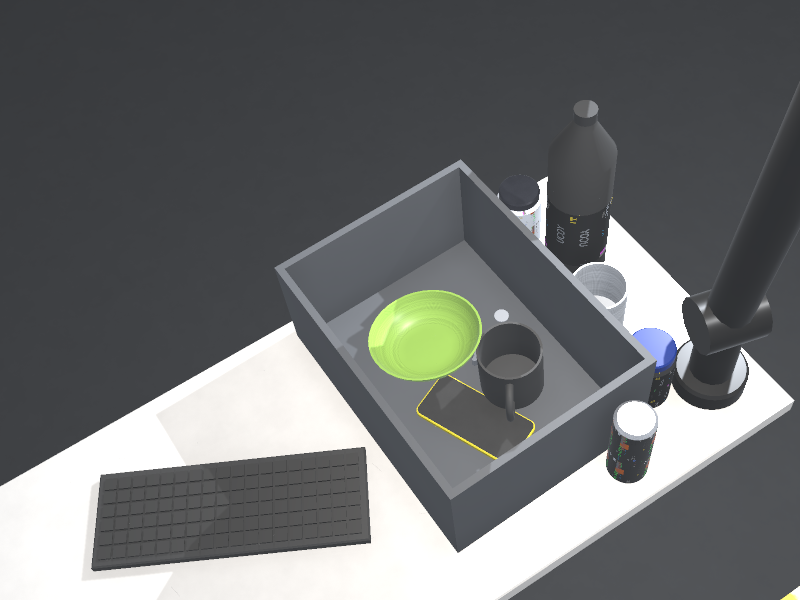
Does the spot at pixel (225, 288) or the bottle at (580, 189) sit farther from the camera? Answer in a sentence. Between the spot at pixel (225, 288) and the bottle at (580, 189), the greater distance from the camera belongs to the spot at pixel (225, 288).
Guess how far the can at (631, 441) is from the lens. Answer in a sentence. The can at (631, 441) lies at roughly 4.0ft from the camera.
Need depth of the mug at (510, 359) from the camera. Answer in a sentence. From where the picture was taken, the mug at (510, 359) is about 4.7ft away.
